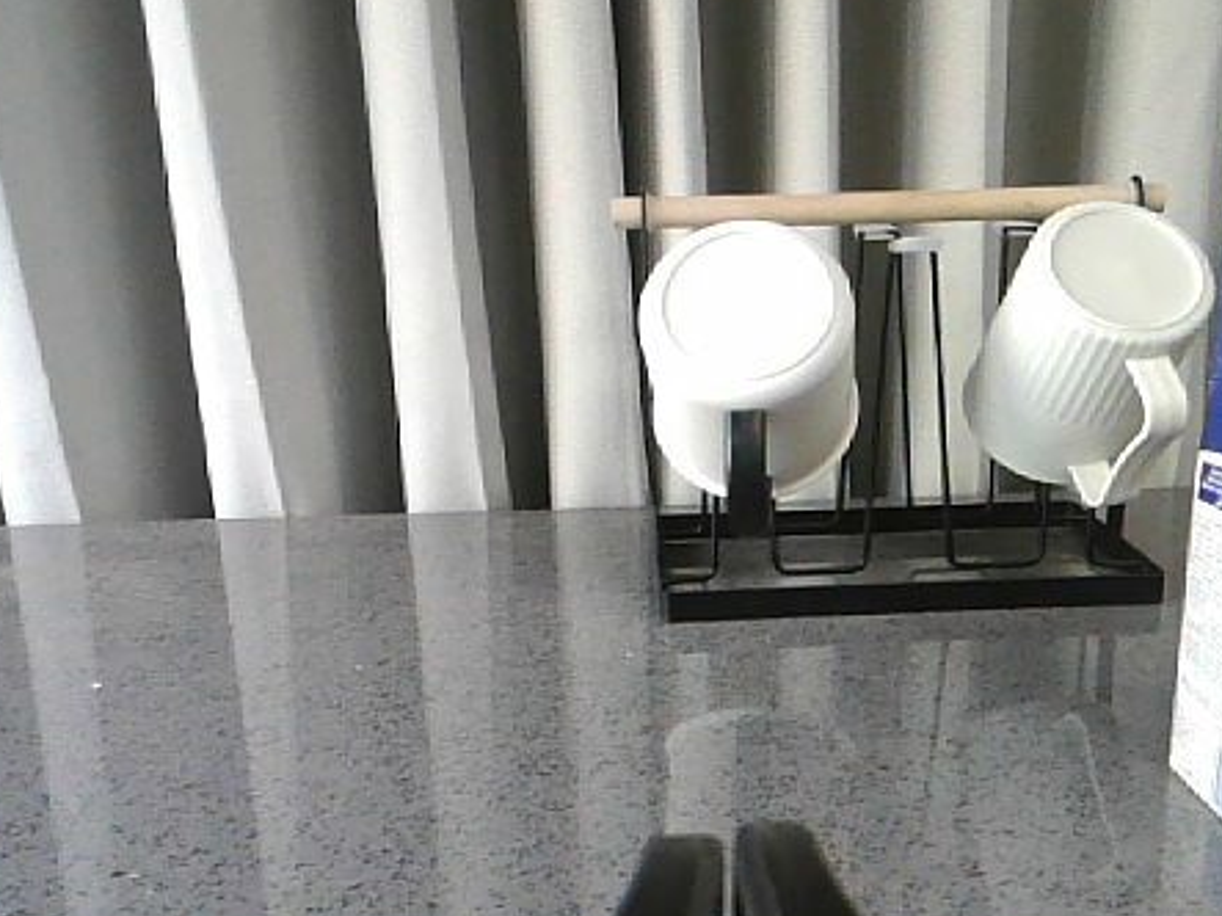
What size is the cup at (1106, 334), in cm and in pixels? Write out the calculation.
Actual size: about 11.7 cm
Edges: (1038, 479), (1161, 220)
Apparent size = sqrt((1161 - 1038)^2 + (479 - 220)^2) = 287 px
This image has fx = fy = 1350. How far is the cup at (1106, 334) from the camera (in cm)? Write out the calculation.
Depth = focal length * actual size / apparent size = 1350 * 11.7 / 287 = 55.0 cm
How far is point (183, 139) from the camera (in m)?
0.68
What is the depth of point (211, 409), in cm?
73.5
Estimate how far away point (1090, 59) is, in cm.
74.7
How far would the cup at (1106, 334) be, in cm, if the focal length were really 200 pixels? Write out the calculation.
Depth = focal length * actual size / apparent size = 200 * 11.7 / 287 = 8.2 cm
